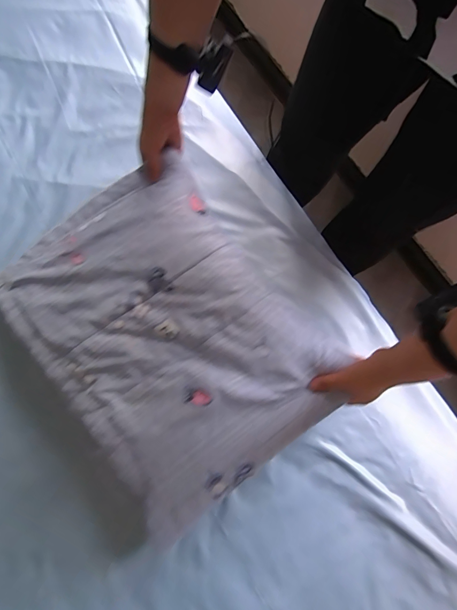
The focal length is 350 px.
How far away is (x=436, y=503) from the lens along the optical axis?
0.560 m

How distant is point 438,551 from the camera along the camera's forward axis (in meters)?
0.547

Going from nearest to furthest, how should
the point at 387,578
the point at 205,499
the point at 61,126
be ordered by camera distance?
the point at 205,499 < the point at 387,578 < the point at 61,126

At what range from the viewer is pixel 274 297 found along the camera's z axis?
1.715ft

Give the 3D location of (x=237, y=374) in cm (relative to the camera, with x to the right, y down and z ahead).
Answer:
(1.3, 10.0, 50.5)

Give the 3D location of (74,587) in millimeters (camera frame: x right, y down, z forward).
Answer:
(-236, 433, 530)

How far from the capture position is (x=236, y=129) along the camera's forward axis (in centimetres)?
70.7

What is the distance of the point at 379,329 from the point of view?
635 mm

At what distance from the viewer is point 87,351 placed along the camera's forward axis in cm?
51.0

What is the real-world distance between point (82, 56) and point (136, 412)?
692mm

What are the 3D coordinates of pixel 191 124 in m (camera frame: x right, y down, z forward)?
(-0.072, -0.347, 0.677)

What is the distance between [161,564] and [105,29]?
99.1 cm

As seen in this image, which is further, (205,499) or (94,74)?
(94,74)

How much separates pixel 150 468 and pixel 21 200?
1.766 ft

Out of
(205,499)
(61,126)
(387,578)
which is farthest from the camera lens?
(61,126)

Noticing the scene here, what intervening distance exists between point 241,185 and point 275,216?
89mm

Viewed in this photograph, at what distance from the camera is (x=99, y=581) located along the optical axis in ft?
1.755

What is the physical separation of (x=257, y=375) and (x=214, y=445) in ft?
0.372

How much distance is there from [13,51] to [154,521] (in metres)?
0.881

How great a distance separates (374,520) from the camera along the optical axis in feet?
1.826

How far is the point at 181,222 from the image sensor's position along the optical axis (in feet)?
1.707

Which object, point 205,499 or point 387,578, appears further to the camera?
point 387,578

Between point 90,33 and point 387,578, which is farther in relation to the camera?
point 90,33
